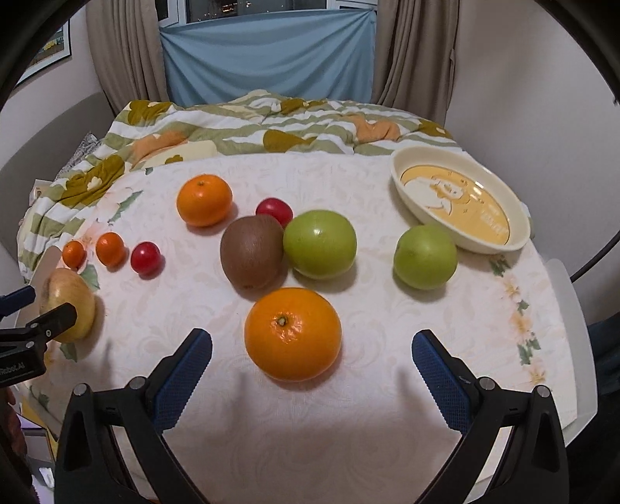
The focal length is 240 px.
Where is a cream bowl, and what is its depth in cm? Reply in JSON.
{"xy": [460, 202], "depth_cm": 25.3}
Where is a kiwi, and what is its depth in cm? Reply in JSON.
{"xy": [252, 252], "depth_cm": 16.4}
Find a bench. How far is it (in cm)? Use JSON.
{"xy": [348, 406], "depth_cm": 13.4}
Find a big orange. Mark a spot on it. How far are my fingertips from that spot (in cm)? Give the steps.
Where the fingertips would meet: pixel (312, 330), depth ≈ 12.9 cm
Big orange: pixel (293, 333), depth ≈ 12.0 cm
Ahead = object depth - fingertip depth = 12.0 - 12.9 = -0.9 cm
Right of the fingertips ≈ -1.0 cm
Down from the fingertips ≈ -0.1 cm
Total distance = √(ahead² + right² + down²) = √((-0.9)² + (-1.0)² + (-0.1)²) = 1.3 cm
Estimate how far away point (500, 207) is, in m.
0.249
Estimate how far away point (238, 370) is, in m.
0.148
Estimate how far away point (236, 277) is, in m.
0.167
